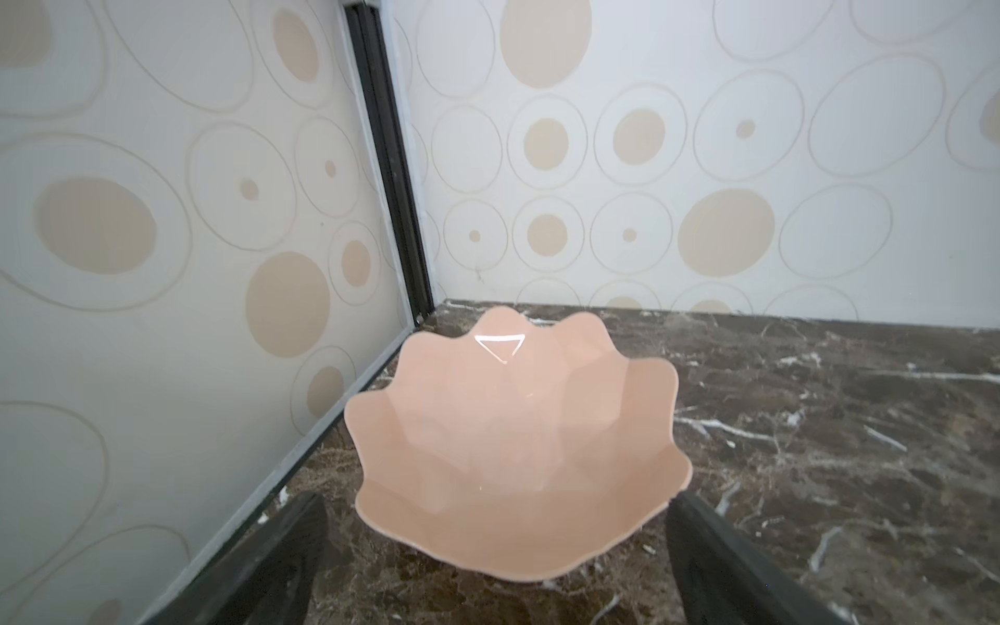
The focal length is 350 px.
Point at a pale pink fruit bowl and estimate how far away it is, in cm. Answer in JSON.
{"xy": [522, 459], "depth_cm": 30.5}
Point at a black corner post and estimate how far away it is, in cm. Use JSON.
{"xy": [380, 120], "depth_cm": 47.0}
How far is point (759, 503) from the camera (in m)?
0.249
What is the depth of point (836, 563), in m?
0.213
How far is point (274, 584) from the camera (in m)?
0.074
